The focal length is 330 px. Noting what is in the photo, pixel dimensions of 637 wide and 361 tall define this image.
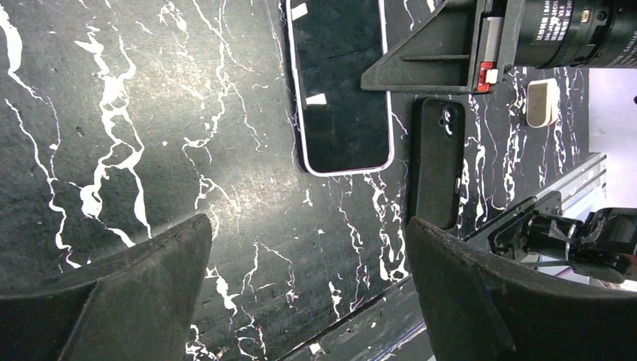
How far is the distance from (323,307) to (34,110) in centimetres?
26.6

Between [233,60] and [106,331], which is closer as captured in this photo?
[106,331]

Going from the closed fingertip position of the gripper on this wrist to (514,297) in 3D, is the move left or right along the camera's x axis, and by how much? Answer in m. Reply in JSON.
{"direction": "right", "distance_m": 0.046}

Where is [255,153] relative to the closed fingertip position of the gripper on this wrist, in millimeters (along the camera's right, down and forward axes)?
(-43, -41, 108)

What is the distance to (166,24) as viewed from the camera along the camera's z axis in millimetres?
215

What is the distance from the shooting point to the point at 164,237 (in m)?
0.112

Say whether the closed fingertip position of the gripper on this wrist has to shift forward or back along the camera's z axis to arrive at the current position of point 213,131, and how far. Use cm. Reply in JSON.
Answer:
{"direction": "forward", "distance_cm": 8.9}

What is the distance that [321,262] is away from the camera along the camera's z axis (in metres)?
0.303

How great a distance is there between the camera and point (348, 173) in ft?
0.927

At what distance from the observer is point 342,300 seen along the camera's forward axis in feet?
1.057

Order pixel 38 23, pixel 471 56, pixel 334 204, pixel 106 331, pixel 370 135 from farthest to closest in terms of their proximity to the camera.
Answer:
1. pixel 334 204
2. pixel 370 135
3. pixel 471 56
4. pixel 38 23
5. pixel 106 331

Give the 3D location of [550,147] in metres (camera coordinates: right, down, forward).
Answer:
(0.383, -0.059, 0.518)

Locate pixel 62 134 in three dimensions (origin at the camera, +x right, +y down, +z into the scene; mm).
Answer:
(-150, -30, 192)

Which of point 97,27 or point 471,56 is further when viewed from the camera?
point 471,56

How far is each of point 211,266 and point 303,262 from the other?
0.269 feet

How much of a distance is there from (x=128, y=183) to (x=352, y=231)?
198 mm

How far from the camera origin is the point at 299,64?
26.4 cm

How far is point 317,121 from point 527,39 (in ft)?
0.523

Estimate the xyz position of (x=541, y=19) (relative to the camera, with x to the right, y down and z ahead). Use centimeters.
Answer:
(15.0, -10.8, 21.1)

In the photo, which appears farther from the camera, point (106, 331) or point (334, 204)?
point (334, 204)

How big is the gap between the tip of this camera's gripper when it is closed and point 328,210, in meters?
0.152

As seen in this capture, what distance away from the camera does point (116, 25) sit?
0.656 ft

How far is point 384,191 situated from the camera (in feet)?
1.101

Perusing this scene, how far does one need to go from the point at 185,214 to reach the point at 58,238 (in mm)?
75

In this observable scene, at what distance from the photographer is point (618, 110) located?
1.884 ft

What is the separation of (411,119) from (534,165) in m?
0.285

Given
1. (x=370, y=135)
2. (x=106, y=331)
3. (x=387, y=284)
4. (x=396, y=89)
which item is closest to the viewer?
(x=106, y=331)
